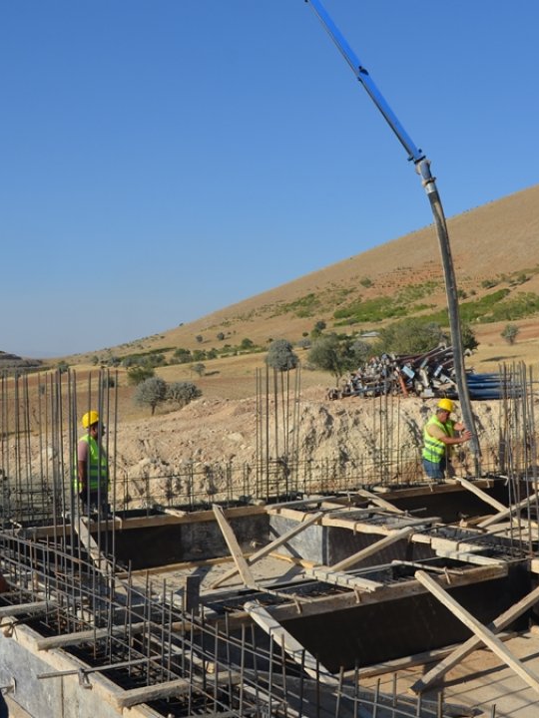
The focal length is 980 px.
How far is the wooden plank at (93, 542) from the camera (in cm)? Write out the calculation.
Endpoints: (80, 516), (105, 574)
True span ≈ 39.6 cm
Apparent span = √((105 - 80)² + (574 - 516)²) = 63 px
Depth = focal length · true span / apparent span = 980 · 39.6 / 63 = 616.0 cm
